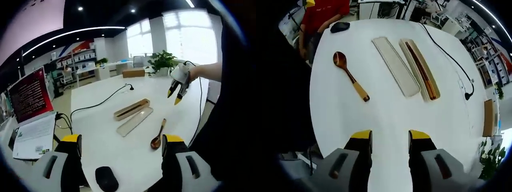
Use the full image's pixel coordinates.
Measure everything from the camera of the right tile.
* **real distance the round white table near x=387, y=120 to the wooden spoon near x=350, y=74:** 0.150 m
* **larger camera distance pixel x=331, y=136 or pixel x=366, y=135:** Pixel x=331, y=136
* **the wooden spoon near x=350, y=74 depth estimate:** 0.205 m
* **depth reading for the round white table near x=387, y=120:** 0.197 m
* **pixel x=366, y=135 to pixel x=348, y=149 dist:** 0.030 m
